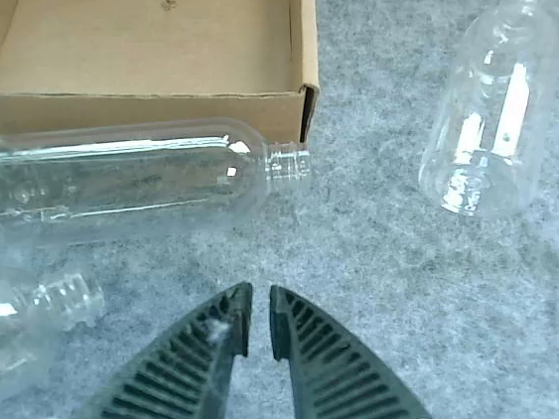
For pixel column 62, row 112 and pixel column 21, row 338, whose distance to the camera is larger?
pixel column 62, row 112
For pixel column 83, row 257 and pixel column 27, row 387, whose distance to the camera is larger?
pixel column 83, row 257
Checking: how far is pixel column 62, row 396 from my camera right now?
0.149 meters
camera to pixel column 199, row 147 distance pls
0.158 meters
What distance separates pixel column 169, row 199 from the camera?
0.168 meters
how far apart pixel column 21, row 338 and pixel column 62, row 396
0.027 meters
